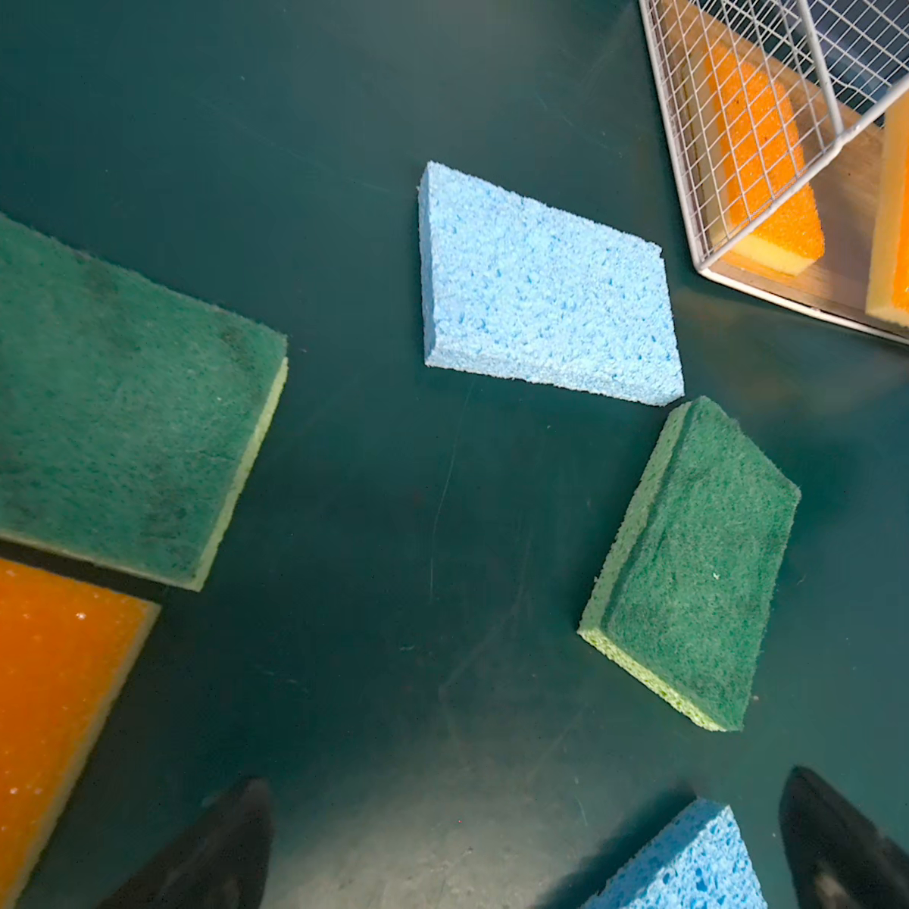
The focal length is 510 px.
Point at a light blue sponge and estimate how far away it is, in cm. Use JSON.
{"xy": [688, 869], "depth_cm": 17.1}
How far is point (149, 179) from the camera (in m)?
0.158
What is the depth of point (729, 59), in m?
0.276
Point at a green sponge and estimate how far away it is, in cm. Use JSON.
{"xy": [679, 607], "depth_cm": 18.9}
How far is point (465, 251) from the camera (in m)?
0.190
